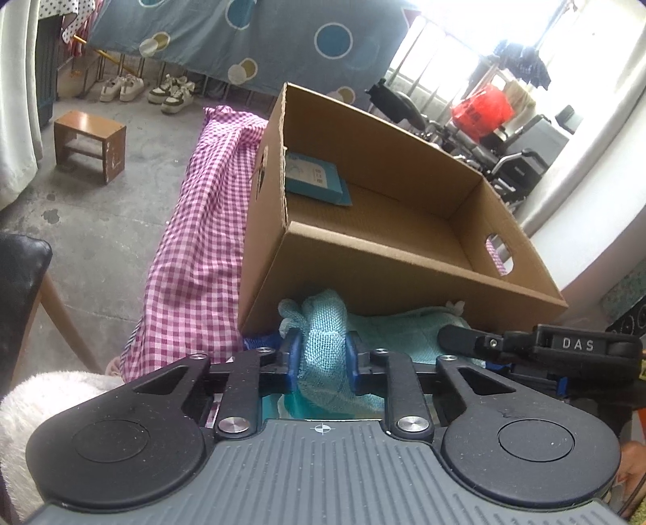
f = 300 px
(1) nearer the camera? the folded teal knitted cloth at pixel [404, 328] or the open brown cardboard box at pixel [382, 261]
Solution: the open brown cardboard box
(2) Camera distance of the flat blue packet at pixel [315, 177] (centimetres)? A rough figure will do.
Solution: 36 cm
(3) Give the depth of the spot at [555, 91] relative to the camera. Give it in centimetres. A rough figure will do.
Solution: 127 cm
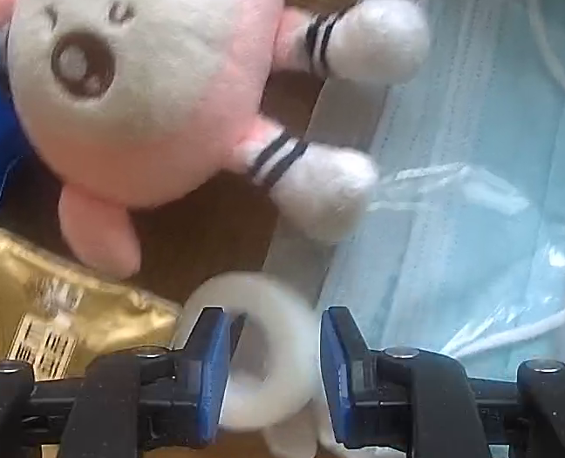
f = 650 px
(4) nearer the camera? the spot at [24, 373] or the spot at [509, 231]
Solution: the spot at [24, 373]
(5) Camera distance of the white tape roll at pixel [255, 359] (centimetres)? A rough figure will do.
Solution: 19 cm
(6) Give the depth of the spot at [453, 409] relative to the camera. Give it in centimetres. A rough figure will do.
Solution: 9 cm
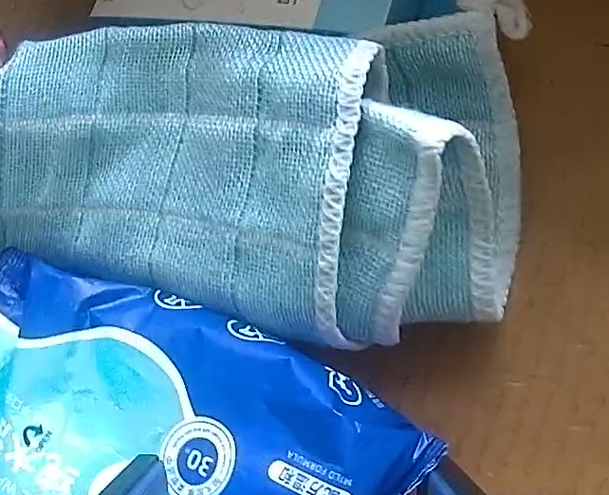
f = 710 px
(7) nearer the camera? the folded teal towel at pixel [242, 167] or the spot at [416, 156]
Solution: the spot at [416, 156]
(8) Camera distance of the spot at [138, 442] (centimetres)? A rough figure will do.
Solution: 16 cm
(9) Give the depth of the spot at [40, 350] relative to the camera. Give it in centimetres. A rough figure will do.
Solution: 18 cm
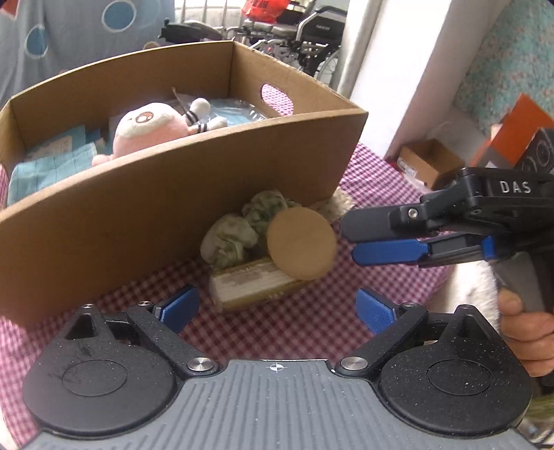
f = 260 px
(10) nearer the camera? the pale block at pixel [256, 284] or the checked cloth at pixel [312, 332]
Solution: the pale block
(11) Camera distance of the pink plush toy at pixel [149, 128] (centimetres)? A rough figure will do.
Solution: 21 cm
(12) Give the depth of the tan round disc at pixel [301, 244] relative to the camera. Give it in centimetres. A rough figure will do.
Solution: 16 cm
